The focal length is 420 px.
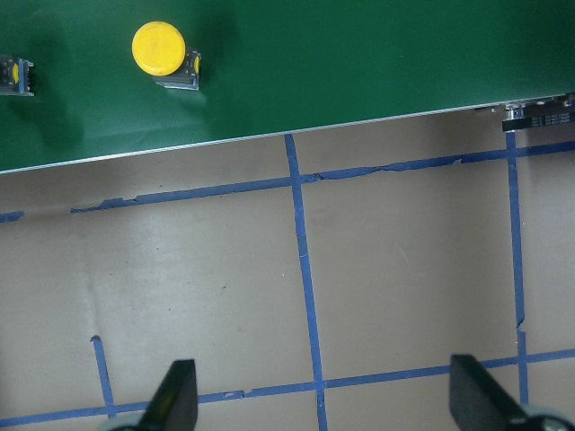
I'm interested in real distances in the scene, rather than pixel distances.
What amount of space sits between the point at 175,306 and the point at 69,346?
0.131 m

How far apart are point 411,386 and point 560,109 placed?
1.098ft

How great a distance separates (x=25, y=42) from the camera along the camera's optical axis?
365mm

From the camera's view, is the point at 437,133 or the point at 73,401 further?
the point at 73,401

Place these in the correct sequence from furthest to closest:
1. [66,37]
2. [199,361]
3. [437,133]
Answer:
[199,361], [437,133], [66,37]

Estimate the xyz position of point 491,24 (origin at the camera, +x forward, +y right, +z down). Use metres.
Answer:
(0.368, 0.179, -0.169)

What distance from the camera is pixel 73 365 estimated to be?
48.0 centimetres

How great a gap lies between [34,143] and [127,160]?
9.4 cm

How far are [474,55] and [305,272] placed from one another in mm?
272

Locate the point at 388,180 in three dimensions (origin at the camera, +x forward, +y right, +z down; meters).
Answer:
(0.457, 0.108, -0.038)

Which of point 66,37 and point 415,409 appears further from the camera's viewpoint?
point 415,409

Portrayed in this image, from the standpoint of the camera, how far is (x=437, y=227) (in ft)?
1.522

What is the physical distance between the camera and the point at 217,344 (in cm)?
47.9

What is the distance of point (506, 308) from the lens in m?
0.476

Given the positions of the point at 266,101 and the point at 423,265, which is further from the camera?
the point at 423,265

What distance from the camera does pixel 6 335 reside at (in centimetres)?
47.4

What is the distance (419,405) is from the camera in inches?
19.29

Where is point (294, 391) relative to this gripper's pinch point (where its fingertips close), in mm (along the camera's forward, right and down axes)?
(327, -6, 147)

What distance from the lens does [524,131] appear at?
0.451m

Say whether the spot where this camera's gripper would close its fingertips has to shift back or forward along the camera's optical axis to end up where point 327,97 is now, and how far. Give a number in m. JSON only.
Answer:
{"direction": "forward", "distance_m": 0.213}

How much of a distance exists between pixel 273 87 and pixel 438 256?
260 mm

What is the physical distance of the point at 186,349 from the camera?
479 millimetres

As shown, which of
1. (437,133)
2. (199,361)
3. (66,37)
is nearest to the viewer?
(66,37)

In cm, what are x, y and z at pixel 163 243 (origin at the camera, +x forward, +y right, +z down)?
(46.3, -13.9, 3.1)

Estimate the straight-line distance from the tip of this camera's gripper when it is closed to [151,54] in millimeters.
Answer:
267

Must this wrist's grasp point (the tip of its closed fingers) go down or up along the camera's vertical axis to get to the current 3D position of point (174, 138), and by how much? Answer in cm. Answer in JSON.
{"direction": "up", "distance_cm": 12.7}

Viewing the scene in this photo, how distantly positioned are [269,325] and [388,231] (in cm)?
17.1
